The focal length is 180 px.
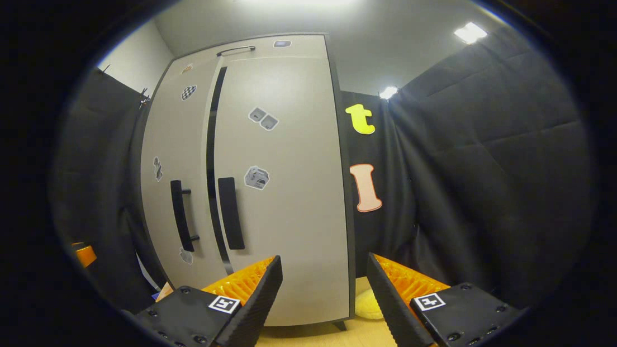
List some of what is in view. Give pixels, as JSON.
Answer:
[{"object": "wooden tabletop", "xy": [322, 346]}]

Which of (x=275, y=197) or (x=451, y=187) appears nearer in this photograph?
(x=275, y=197)

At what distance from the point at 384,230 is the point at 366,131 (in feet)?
2.444

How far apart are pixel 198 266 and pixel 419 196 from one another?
1132 mm

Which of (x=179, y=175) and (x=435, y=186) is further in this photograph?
(x=435, y=186)

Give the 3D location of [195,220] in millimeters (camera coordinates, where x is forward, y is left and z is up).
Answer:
(318, 249, -112)

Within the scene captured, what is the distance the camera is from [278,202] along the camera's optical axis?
1.098 ft

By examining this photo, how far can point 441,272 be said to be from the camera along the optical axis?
2.076 feet

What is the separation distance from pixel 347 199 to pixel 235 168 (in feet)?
0.773

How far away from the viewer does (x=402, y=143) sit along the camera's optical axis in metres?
1.095

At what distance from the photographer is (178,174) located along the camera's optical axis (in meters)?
0.322

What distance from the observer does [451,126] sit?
2.204 ft

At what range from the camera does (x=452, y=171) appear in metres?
0.690

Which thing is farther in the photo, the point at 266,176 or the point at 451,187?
the point at 451,187

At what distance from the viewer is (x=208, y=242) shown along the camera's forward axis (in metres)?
0.318

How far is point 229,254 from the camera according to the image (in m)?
0.317

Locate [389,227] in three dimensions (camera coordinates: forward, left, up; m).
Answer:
(0.952, -0.488, -0.372)

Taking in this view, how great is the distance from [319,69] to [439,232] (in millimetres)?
1023
